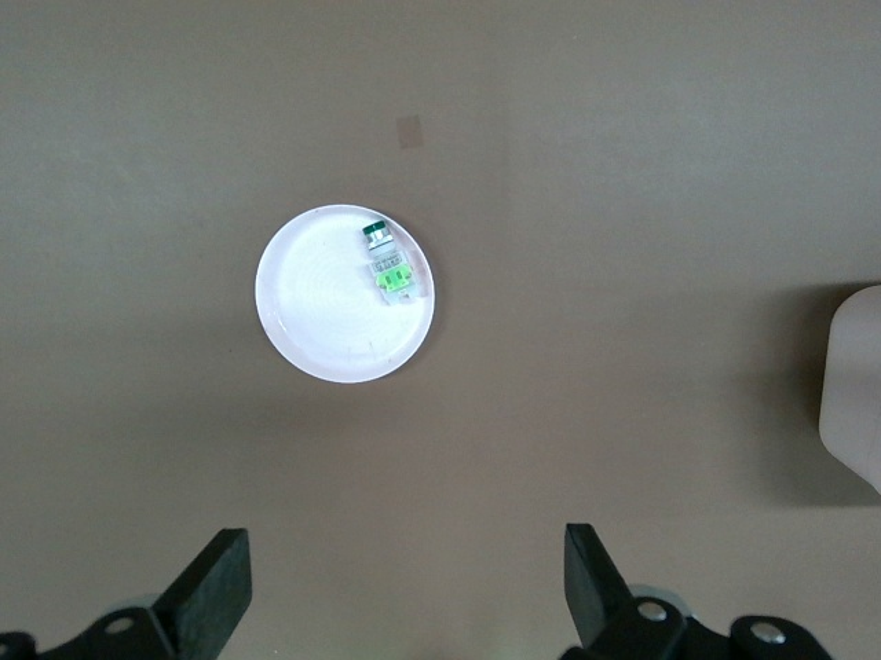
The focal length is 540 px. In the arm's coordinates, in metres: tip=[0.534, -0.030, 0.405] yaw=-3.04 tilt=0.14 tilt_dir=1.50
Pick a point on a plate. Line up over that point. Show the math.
Plate: at (328, 319)
Where the gripper would land: (443, 309)
Gap right in the picture ≈ -0.122 m
Gap up in the picture ≈ -0.008 m
Picture right, in the arm's axes = (cos(yaw), sin(yaw)) = (cos(-3.04), sin(-3.04)) = (-0.995, -0.101)
Picture up, in the arm's axes = (-sin(yaw), cos(yaw)) = (0.101, -0.995)
Move = gap right · picture right + gap up · picture up = -0.122 · (-0.995, -0.101) + (-0.008) · (0.101, -0.995) = (0.121, 0.020) m
Goal = tip + move = (0.534, -0.030) + (0.121, 0.020) = (0.655, -0.010) m
Distance to move = √(0.121² + 0.020²) = 0.123 m
Lined up already (within 0.02 m)? 0.123 ≥ 0.02, so no
